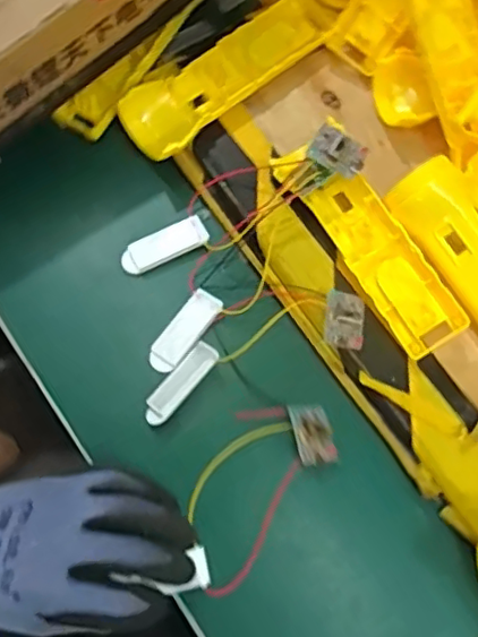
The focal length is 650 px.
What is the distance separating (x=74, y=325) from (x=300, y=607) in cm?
22.2

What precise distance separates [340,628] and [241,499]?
9.5 centimetres

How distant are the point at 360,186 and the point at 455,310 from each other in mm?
99

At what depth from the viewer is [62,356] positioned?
41.4 cm

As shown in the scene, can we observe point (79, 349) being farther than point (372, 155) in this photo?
No

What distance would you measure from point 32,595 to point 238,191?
10.66 inches

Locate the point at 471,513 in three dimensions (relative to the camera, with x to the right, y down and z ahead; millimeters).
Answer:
(140, 117, 387)

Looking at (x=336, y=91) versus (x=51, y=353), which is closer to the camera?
(x=51, y=353)

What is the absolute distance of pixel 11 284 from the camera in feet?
1.417

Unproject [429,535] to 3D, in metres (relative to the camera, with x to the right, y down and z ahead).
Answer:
(0.116, 0.133, 0.393)

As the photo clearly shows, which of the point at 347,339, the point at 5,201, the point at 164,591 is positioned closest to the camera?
the point at 164,591

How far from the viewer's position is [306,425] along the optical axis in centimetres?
39.5

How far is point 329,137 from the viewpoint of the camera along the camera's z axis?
0.413m

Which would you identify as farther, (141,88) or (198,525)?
(141,88)

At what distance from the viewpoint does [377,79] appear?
463 mm

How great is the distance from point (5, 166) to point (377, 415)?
30.0 centimetres

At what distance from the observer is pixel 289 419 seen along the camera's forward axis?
0.399m

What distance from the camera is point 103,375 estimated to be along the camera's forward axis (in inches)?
16.28

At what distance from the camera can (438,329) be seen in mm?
401

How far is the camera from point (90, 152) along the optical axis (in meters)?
0.460

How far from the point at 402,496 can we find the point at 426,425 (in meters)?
0.045

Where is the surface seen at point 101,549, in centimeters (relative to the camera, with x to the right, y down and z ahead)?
(-7.0, 11.8, 33.8)

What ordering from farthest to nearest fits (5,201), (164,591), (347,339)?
(5,201)
(347,339)
(164,591)
